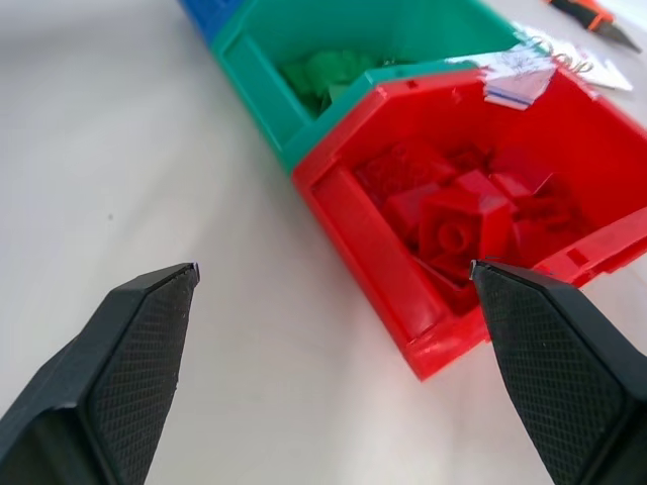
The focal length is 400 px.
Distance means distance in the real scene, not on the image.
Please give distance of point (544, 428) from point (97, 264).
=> 203 millimeters
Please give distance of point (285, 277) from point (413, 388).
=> 84 millimeters
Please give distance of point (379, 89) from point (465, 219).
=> 74 millimeters
